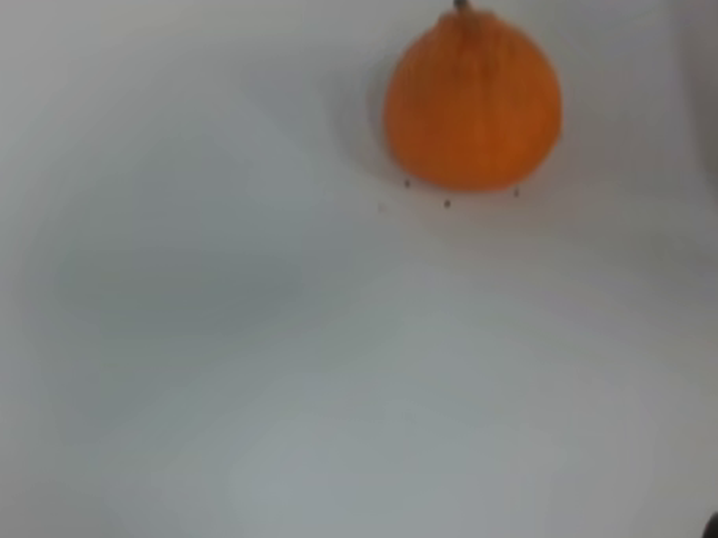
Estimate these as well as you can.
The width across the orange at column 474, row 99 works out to 8.0 cm.
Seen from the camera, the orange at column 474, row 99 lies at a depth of 41.4 cm.
